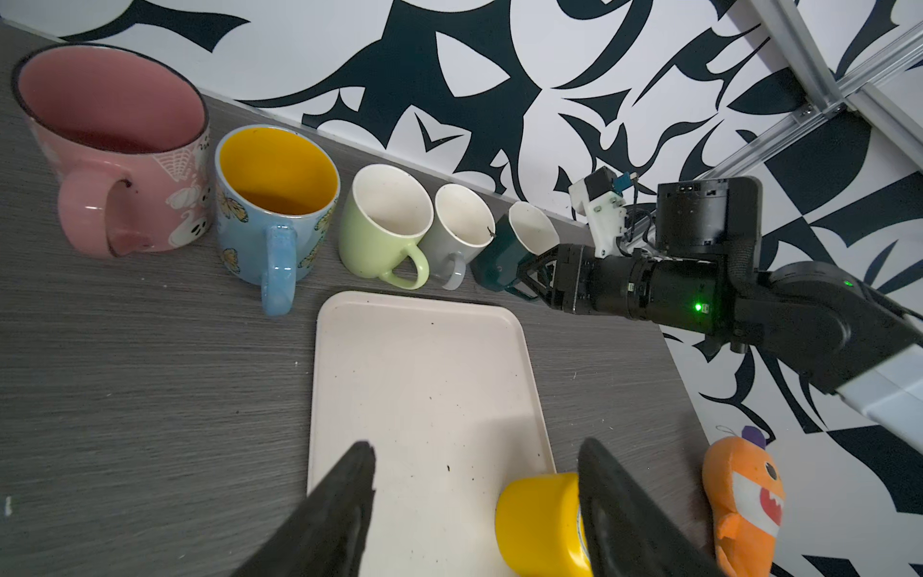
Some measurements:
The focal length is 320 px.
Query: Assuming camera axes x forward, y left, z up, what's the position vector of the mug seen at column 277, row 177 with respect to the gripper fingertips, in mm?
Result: (197, 177, 134)
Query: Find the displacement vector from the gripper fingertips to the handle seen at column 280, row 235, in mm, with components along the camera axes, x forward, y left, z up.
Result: (142, 141, 79)
